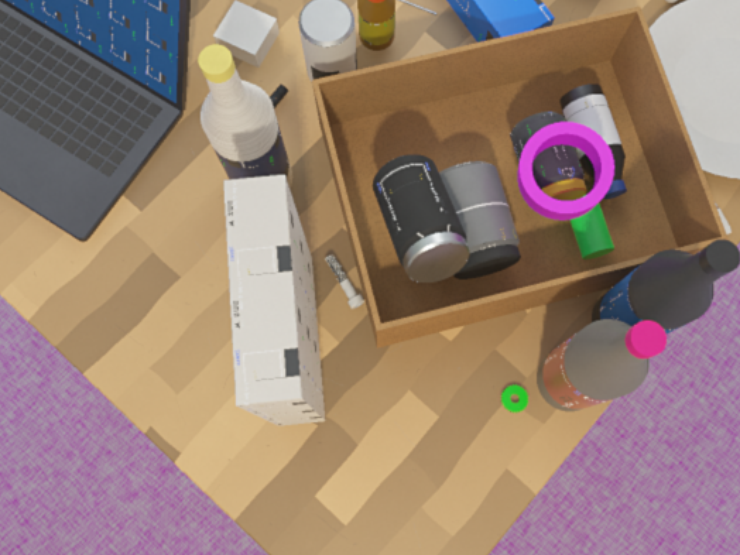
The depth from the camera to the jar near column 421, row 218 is 843 millimetres.
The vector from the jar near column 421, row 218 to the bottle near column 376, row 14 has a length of 299 millimetres.
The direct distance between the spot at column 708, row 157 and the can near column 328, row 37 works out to 500 millimetres.
